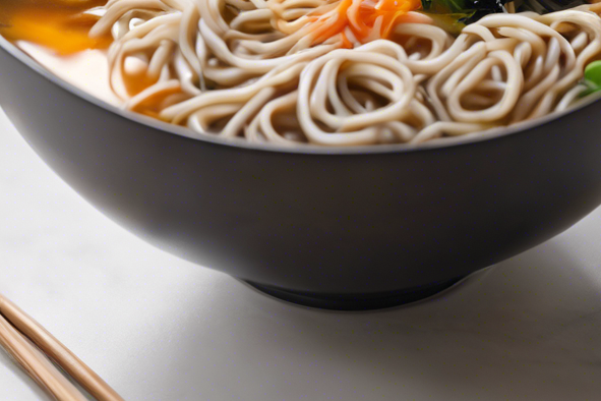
Where along the depth axis is the shredded carrot located at (x=364, y=16), counting from the camera? Use a full sentence.
The shredded carrot located at (x=364, y=16) appears at a camera distance of 0.387 m.
